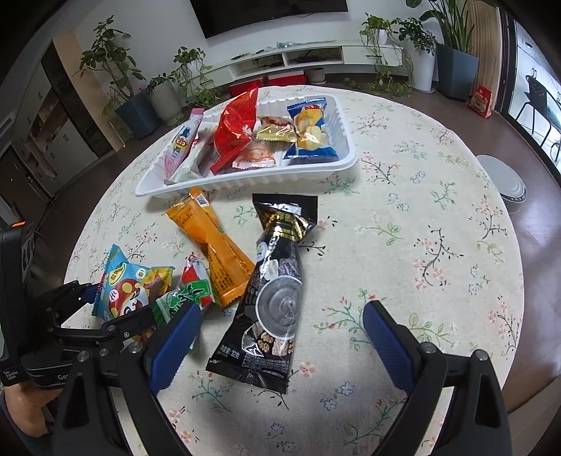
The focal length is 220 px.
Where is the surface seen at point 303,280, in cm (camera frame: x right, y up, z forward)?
(1.6, -2.8, 16.0)

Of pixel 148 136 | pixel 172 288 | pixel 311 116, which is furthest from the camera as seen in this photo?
pixel 148 136

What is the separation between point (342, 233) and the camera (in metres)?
0.17

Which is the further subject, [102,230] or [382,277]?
[102,230]

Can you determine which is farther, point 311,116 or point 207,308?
point 311,116

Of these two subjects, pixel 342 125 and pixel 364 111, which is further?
pixel 364 111

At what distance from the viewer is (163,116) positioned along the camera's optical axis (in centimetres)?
171.2

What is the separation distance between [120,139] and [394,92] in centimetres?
310.5

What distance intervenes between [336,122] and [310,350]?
25.5 cm

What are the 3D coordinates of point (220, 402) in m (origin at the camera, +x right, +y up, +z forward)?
(-0.044, -0.114, 0.118)

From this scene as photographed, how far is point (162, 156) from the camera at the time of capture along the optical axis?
0.28 m

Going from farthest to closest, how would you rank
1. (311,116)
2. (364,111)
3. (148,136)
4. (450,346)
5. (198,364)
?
(148,136) → (364,111) → (311,116) → (198,364) → (450,346)

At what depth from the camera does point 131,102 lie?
1.44 meters

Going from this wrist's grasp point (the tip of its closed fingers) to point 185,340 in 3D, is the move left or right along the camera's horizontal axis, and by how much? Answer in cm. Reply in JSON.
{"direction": "left", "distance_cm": 4.6}

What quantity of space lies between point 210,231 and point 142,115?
2.43 metres

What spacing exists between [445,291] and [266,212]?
153mm

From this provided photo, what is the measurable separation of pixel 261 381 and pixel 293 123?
0.916 ft

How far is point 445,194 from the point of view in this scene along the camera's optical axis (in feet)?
0.55

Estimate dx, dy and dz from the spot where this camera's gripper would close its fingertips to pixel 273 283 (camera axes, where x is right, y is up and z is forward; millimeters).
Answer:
(-6, 11, 3)

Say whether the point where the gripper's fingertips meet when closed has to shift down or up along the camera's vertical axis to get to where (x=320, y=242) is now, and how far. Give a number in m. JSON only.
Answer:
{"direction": "up", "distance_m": 0.037}

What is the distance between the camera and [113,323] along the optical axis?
0.10 m

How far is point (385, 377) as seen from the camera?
0.352 feet

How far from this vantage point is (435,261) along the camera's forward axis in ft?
0.46

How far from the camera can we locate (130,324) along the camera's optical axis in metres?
0.11

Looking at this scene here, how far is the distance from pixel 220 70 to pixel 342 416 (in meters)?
2.19

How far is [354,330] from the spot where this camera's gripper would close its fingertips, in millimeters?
53

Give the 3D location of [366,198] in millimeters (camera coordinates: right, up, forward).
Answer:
(79, 41, 187)
